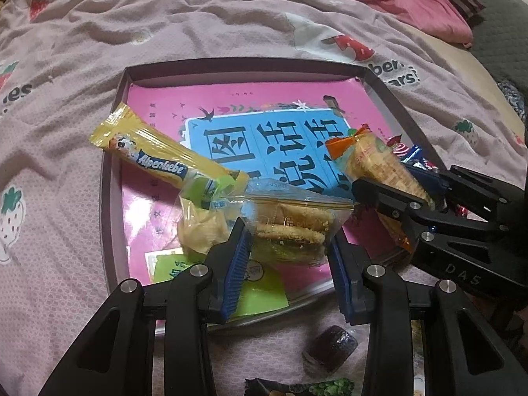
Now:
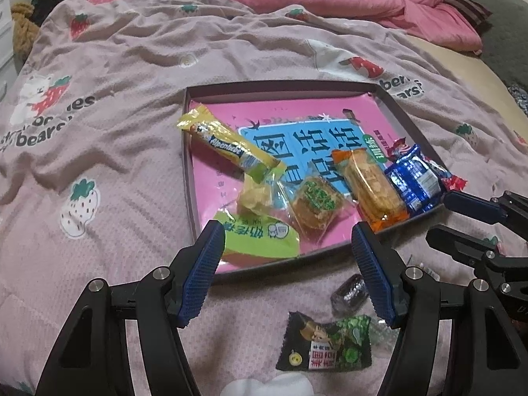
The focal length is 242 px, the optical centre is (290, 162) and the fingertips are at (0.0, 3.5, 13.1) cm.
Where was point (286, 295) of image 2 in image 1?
[243, 355]
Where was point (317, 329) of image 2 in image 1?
out of view
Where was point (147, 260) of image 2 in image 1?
[68, 302]
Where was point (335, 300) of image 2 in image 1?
[308, 361]
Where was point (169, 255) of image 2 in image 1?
[91, 298]
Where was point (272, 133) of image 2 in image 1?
[229, 126]
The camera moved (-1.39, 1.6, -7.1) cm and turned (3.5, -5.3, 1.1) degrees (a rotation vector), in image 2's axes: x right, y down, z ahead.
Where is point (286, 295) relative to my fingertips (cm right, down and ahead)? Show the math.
In image 1: (243, 355)
Lens distortion: too large to triangulate
Depth by eye ≈ 17.7 cm
Right of the camera ≈ -0.3 cm
Down from the camera ≈ 10.9 cm
From the fingertips = (right, down, depth) - fingertips = (-0.3, 10.9, 17.7) - (0.0, 3.5, 13.1) = (-0.3, 7.4, 4.6) cm
Between the fingers? no
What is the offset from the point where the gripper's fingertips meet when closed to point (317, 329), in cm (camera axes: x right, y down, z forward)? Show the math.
In image 1: out of view, so can't triangulate
Depth by eye ≈ 14.9 cm
Right of the camera ≈ 2.0 cm
Down from the camera ≈ 12.5 cm
From the fingertips = (right, down, depth) - fingertips = (2.0, 12.5, 14.9) - (0.0, 3.5, 13.1) = (2.0, 9.0, 1.8) cm
Between the fingers? no
